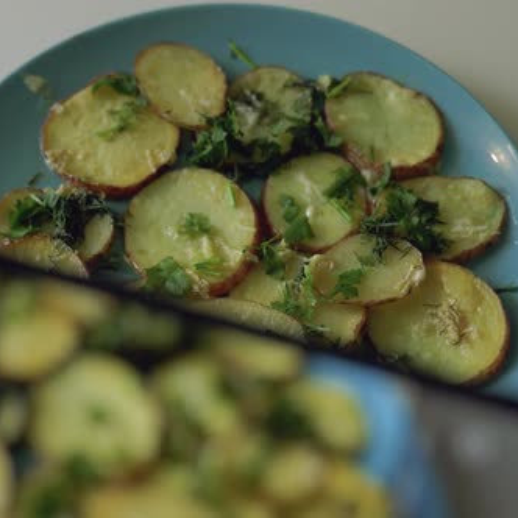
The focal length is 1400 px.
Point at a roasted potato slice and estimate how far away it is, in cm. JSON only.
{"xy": [445, 326], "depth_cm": 53.3}
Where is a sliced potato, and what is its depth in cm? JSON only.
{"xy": [194, 228], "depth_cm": 55.5}
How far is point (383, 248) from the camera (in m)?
0.543
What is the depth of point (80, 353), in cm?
40.3
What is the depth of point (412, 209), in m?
0.550
